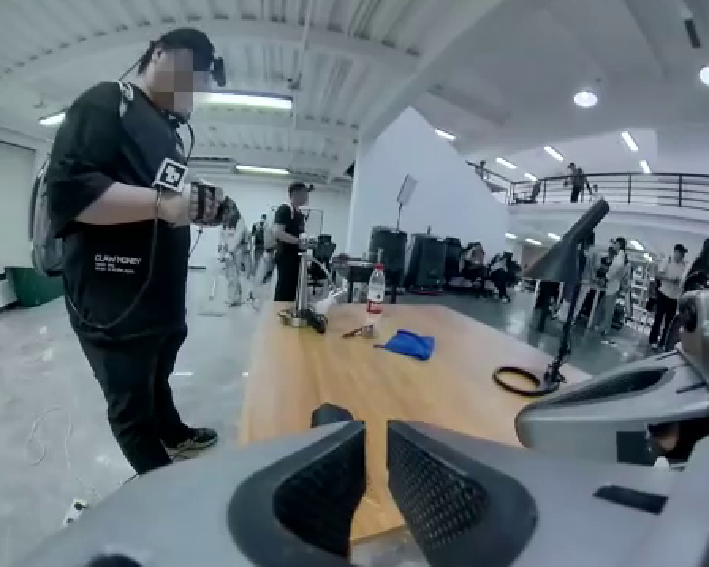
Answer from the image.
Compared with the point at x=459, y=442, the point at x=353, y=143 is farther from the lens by 3.92m.
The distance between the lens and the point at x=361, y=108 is 3.18m.
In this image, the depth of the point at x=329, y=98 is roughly 2.97m.
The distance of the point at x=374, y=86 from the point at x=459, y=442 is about 3.62m.
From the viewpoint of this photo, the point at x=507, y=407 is 0.43m away.
